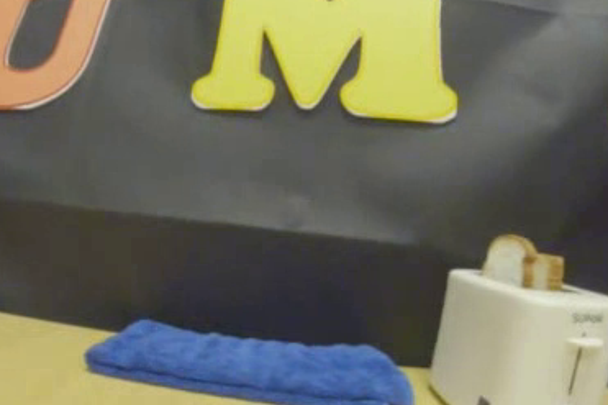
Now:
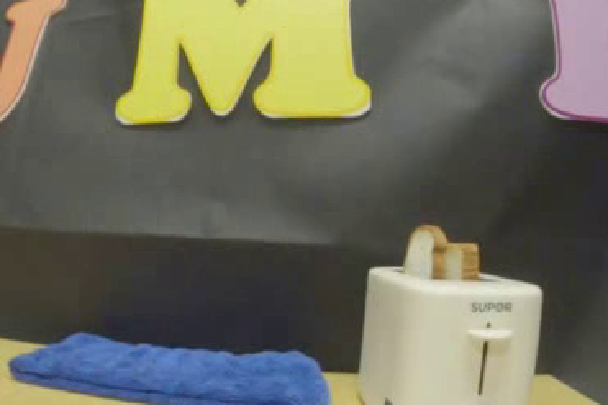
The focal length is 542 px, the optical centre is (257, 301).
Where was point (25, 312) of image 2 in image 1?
[76, 294]
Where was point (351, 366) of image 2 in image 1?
[423, 361]
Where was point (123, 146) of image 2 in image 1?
[196, 131]
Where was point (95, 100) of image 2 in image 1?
[166, 81]
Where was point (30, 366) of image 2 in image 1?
[109, 357]
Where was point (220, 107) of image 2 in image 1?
[305, 100]
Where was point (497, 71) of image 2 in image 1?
[574, 92]
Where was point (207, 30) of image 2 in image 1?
[294, 20]
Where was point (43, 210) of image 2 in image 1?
[106, 191]
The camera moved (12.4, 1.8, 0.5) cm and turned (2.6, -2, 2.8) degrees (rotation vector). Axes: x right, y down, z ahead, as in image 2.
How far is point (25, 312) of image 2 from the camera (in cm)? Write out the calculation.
Match in image 1: (76, 294)
Lens distortion: too large to triangulate
Estimated depth ≈ 80.6 cm
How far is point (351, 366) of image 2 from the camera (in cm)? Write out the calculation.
Match in image 1: (423, 361)
Lens distortion: too large to triangulate
Estimated depth ≈ 71.0 cm
